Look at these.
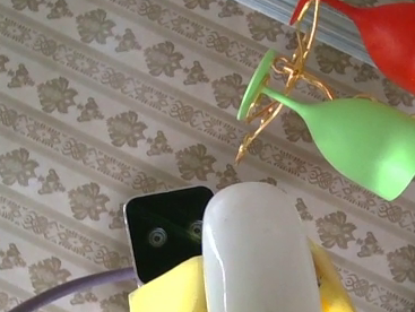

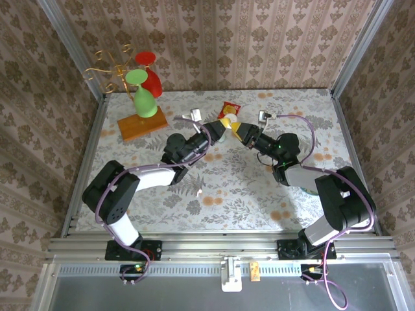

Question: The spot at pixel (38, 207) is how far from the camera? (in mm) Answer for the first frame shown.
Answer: about 792 millimetres

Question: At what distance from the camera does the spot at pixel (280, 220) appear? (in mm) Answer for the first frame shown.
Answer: about 87 millimetres

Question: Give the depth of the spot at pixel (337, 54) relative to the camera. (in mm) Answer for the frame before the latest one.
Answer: about 795 millimetres

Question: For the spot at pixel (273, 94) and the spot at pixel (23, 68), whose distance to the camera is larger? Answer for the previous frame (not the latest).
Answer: the spot at pixel (23, 68)

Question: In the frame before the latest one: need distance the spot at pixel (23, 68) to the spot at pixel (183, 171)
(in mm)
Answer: about 339 millimetres

